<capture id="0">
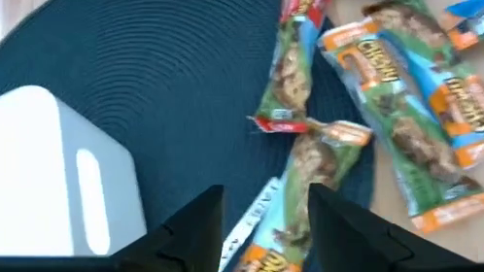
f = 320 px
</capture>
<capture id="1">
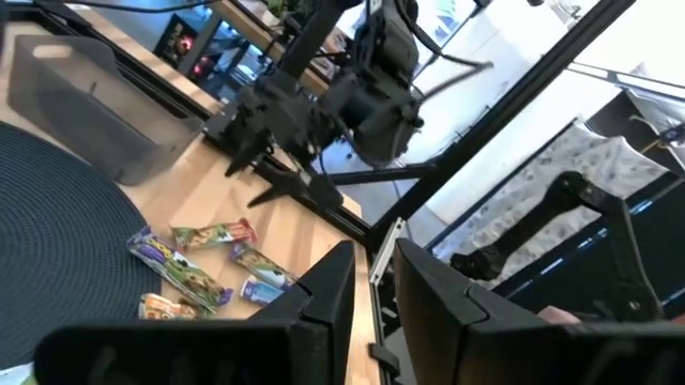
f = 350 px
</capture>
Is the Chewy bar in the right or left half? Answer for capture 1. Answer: left
